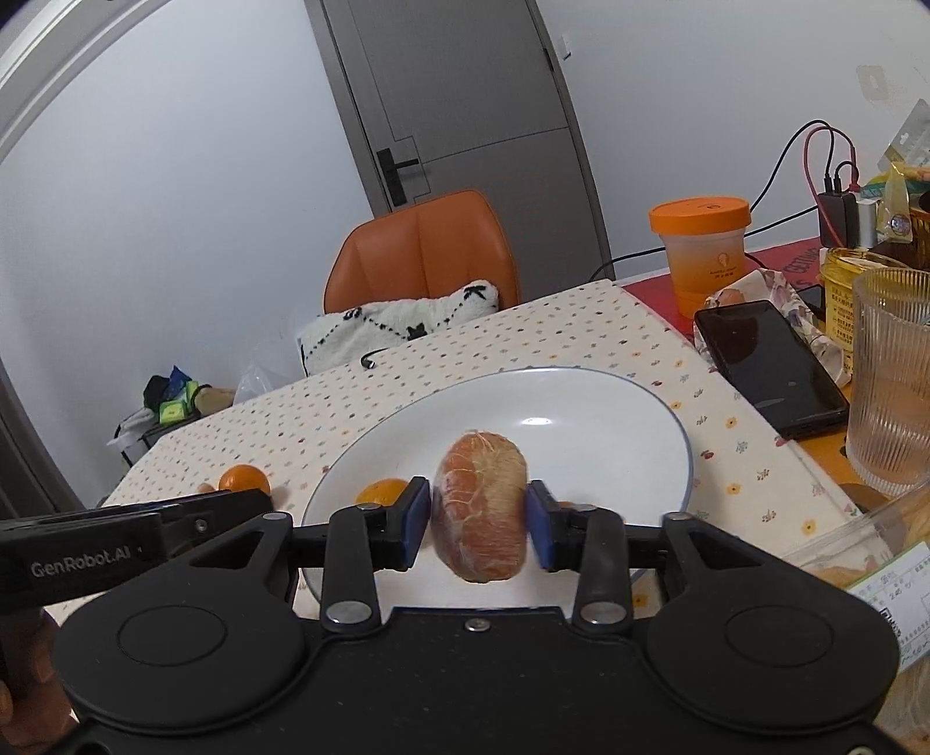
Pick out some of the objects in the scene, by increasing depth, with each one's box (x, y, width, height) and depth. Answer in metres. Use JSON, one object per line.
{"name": "white patterned cloth", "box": [108, 281, 750, 274], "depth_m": 0.190}
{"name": "yellow jar", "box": [821, 248, 86, 127], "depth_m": 0.215}
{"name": "orange fruit", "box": [355, 479, 53, 27], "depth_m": 0.223}
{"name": "white plate", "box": [303, 368, 389, 250], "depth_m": 0.245}
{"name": "black smartphone", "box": [695, 301, 154, 137], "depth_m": 0.278}
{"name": "orange fruit", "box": [217, 465, 54, 31], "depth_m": 0.295}
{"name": "white patterned cloth", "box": [693, 269, 158, 118], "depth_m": 0.320}
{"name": "clear plastic container", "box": [649, 197, 102, 122], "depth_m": 0.333}
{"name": "black smartphone", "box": [797, 285, 29, 36], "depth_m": 0.336}
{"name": "white patterned cloth", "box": [298, 280, 200, 96], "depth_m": 0.907}
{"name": "orange leather chair", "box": [324, 190, 196, 124], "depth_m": 0.949}
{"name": "gray door", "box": [323, 0, 286, 300], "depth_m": 1.419}

